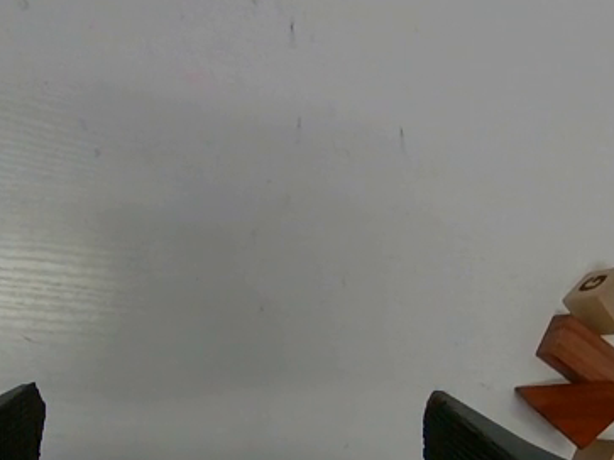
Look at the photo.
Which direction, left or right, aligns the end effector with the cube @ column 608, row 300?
Right
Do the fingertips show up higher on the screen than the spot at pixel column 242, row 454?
Yes
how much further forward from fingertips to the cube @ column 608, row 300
Approx. 0.176 m
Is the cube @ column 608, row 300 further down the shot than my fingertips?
No
